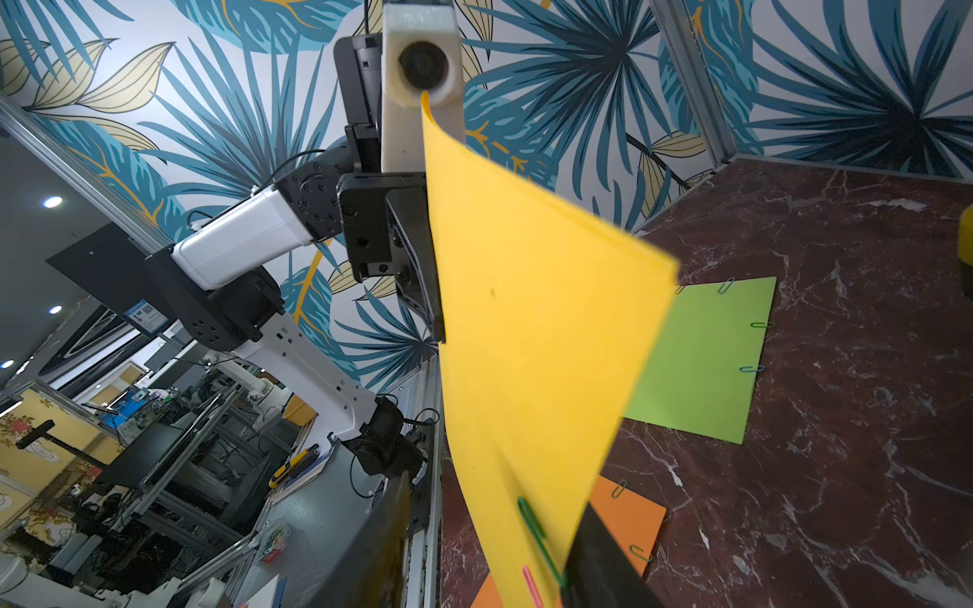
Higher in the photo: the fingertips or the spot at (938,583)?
The fingertips
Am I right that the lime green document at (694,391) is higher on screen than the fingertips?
Yes
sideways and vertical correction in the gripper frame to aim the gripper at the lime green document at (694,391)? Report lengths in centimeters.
Right by 24.1 cm, then down by 16.9 cm
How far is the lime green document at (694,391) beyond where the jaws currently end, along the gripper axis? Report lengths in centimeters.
23.9 cm
